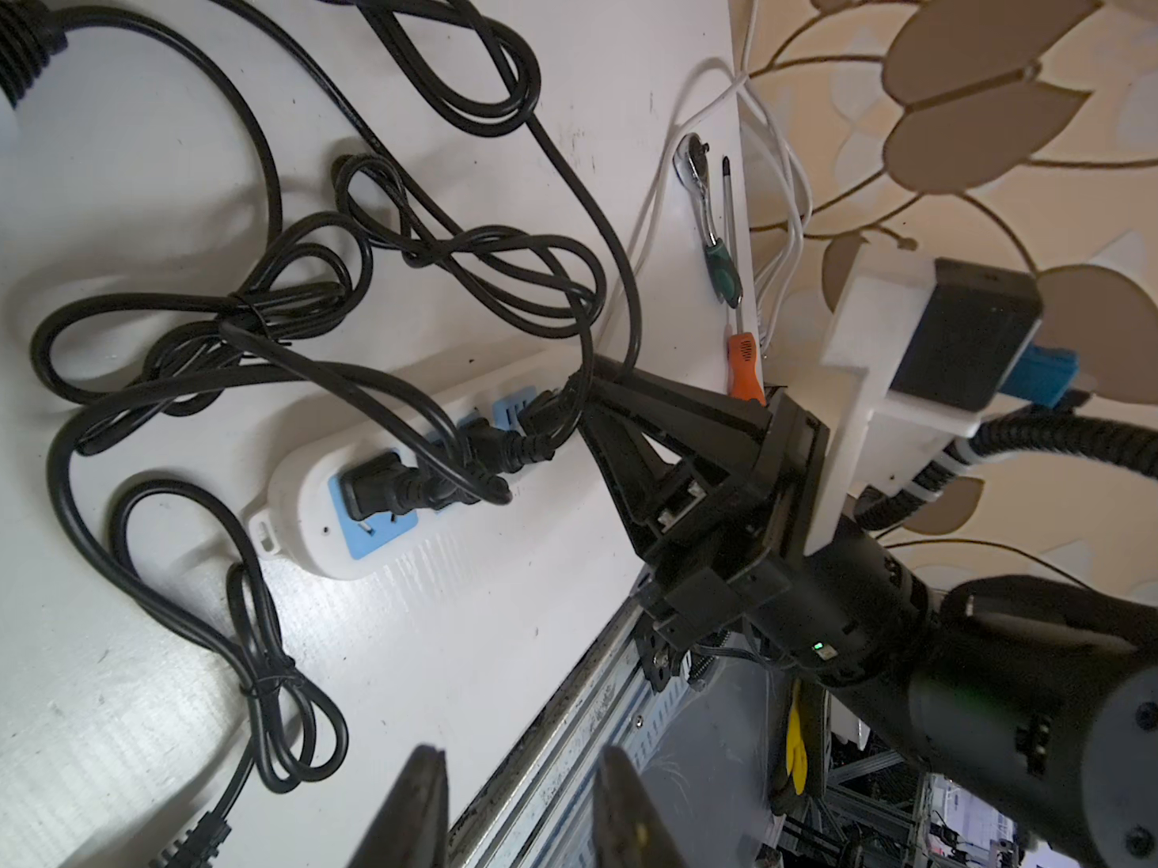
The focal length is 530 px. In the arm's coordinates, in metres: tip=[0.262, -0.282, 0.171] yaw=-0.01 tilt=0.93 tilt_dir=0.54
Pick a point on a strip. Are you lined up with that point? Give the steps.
Strip: pixel (305, 503)
Going straight down, the gripper lands at: (210, 608)
Gap right in the image ≈ 0.023 m
Gap up in the image ≈ 0.036 m
Image right, in the arm's axes = (cos(yaw), sin(yaw)) = (cos(-0.01), sin(-0.01)) = (1.000, -0.010)
Image up, in the arm's axes = (-sin(yaw), cos(yaw)) = (0.010, 1.000)
Move = gap right * image right + gap up * image up = 0.023 * (1.000, -0.010) + 0.036 * (0.010, 1.000) = (0.023, 0.036) m
Goal = tip + move = (0.262, -0.282) + (0.023, 0.036) = (0.285, -0.246) m
Distance to move = sqrt(0.023^2 + 0.036^2) = 0.043 m
Lined up (within 0.02 m)? 0.043 >= 0.02, so no
